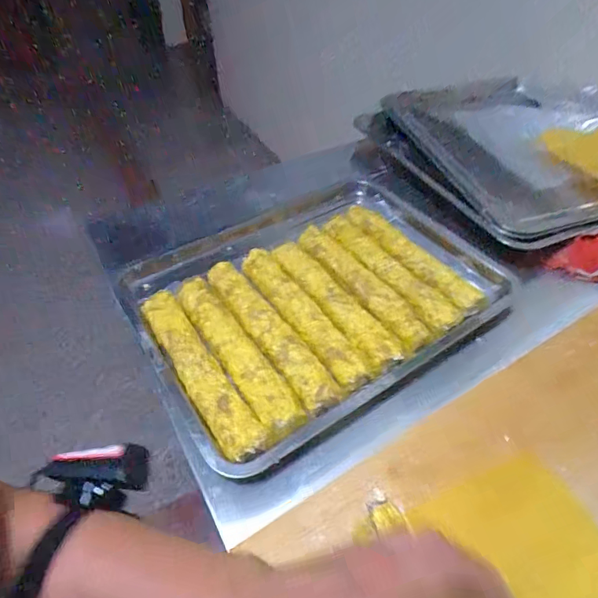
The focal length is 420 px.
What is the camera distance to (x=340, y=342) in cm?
43.6

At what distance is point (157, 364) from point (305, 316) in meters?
0.165

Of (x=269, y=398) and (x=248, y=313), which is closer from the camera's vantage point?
(x=269, y=398)

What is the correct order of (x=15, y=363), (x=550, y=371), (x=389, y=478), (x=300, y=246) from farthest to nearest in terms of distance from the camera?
(x=300, y=246) > (x=550, y=371) > (x=15, y=363) > (x=389, y=478)

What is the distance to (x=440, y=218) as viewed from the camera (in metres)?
0.598

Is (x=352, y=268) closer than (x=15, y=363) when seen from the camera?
No

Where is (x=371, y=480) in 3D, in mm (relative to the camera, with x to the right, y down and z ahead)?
(62, 154, 347)

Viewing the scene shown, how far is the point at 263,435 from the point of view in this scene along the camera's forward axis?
0.374m

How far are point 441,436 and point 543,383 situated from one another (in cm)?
12.8

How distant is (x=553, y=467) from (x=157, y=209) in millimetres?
474

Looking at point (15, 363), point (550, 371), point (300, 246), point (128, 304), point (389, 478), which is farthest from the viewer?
point (300, 246)

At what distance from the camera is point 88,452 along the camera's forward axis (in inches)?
12.07

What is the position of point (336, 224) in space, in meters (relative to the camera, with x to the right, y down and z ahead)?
(0.052, -0.104, 0.591)

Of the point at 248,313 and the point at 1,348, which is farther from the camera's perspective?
the point at 248,313

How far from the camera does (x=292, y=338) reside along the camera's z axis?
1.459 feet

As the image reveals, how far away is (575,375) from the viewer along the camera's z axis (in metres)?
0.425

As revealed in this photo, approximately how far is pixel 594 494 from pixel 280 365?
11.74 inches

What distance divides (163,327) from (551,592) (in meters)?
0.416

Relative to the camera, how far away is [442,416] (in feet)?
1.294

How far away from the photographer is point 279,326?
1.493ft

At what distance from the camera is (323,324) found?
0.452 metres

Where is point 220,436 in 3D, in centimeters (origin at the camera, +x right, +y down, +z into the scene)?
(-7.2, 12.6, 37.7)

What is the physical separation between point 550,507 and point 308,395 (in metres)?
0.224
